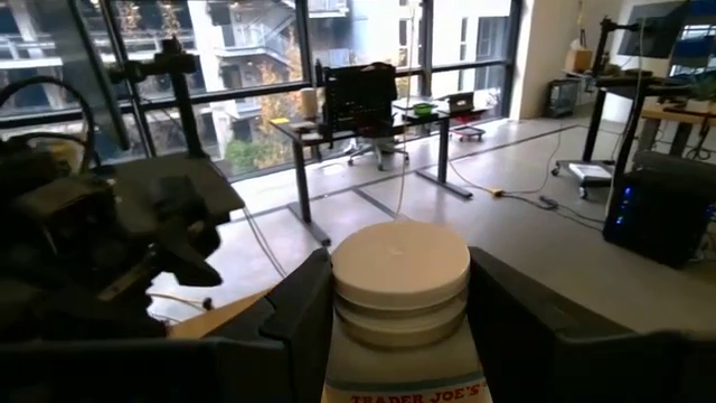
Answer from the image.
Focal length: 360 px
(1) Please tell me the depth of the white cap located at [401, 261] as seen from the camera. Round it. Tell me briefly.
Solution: About 9 centimeters from the camera.
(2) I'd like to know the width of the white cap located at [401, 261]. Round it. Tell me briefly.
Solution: Maybe 3 centimeters.
